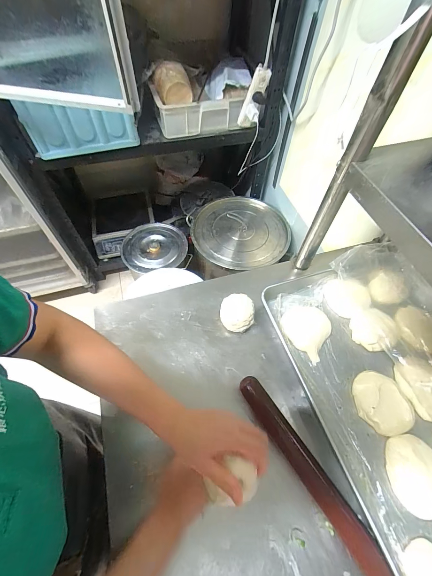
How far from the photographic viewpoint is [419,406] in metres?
0.505

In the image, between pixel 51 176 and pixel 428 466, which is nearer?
pixel 428 466

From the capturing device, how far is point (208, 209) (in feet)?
4.478

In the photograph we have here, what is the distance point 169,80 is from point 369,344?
1.109 m

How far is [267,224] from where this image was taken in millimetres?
1323

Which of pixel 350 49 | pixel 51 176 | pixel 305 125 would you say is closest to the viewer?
pixel 350 49

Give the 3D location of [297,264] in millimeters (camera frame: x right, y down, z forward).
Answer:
(207, -61, 670)

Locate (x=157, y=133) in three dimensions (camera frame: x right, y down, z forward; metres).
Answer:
(-0.246, -0.644, 1.096)

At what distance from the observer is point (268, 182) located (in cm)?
133.8

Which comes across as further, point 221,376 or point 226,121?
point 226,121

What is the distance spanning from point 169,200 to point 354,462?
64.53 inches

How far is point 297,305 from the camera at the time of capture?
600 millimetres

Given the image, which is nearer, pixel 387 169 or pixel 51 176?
pixel 387 169

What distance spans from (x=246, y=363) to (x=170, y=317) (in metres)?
0.195

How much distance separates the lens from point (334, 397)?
1.661 ft

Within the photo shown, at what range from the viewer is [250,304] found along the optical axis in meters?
0.559

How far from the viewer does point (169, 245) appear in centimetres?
132.2

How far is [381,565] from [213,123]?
1267 millimetres

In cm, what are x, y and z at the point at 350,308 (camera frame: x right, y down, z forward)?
(30.8, 4.8, 60.4)

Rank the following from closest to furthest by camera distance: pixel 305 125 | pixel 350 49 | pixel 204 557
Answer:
pixel 204 557, pixel 350 49, pixel 305 125

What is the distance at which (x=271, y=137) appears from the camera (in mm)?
1134

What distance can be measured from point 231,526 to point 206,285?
440 mm

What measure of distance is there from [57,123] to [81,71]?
32.0 cm
